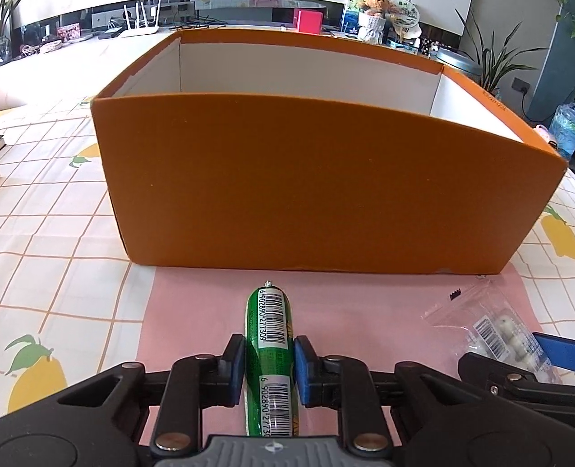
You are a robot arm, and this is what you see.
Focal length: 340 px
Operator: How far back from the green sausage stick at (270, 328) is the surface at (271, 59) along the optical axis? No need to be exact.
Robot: The surface at (271, 59) sits 17 cm further back.
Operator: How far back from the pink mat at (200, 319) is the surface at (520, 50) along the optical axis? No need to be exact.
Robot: The surface at (520, 50) sits 134 cm further back.
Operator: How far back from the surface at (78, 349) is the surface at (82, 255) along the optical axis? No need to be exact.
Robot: The surface at (82, 255) sits 5 cm further back.
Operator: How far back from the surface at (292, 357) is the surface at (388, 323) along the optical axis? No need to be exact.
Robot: The surface at (388, 323) sits 7 cm further back.
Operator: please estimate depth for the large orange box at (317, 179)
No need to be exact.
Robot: That's 17 cm.
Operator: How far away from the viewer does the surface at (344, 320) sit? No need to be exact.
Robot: I'd estimate 19 cm.
